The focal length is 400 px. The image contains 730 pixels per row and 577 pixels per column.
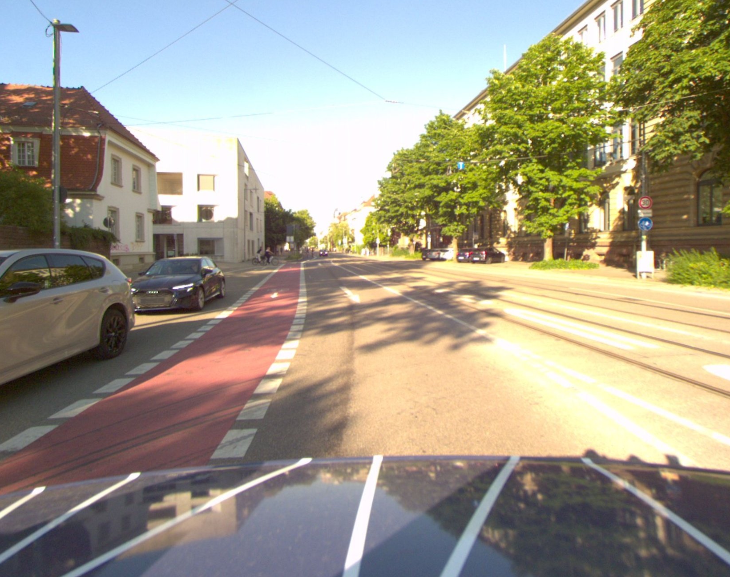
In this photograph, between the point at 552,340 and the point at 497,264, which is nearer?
the point at 552,340

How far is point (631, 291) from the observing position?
14.7m

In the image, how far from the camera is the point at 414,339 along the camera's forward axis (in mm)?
7532

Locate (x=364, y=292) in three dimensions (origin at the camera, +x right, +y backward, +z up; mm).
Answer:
(14, -15021, -104)

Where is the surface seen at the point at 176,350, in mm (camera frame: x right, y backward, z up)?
(-3278, -7311, -1050)

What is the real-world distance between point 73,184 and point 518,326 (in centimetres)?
2272

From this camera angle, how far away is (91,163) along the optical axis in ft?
69.7

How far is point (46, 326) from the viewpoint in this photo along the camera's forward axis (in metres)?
4.99

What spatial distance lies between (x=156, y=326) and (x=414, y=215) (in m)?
49.2

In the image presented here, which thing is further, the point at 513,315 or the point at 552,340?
the point at 513,315

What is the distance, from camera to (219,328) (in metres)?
9.22

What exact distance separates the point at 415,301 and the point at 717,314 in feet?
24.5

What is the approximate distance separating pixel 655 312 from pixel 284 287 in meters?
13.4

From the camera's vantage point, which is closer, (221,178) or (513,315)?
(513,315)

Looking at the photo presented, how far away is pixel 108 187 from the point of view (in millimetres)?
22997

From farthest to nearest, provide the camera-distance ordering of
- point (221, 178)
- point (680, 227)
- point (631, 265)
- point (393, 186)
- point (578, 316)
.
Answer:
point (393, 186), point (221, 178), point (631, 265), point (680, 227), point (578, 316)

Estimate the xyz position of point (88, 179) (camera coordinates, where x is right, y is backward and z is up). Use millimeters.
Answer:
(-14266, -21047, 5660)

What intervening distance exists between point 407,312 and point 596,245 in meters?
24.2

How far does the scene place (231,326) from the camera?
9370 millimetres

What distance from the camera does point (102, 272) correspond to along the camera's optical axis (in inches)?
256

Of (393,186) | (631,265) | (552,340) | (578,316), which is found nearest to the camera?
(552,340)

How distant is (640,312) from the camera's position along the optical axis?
9.73 meters

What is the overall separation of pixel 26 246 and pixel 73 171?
318 inches
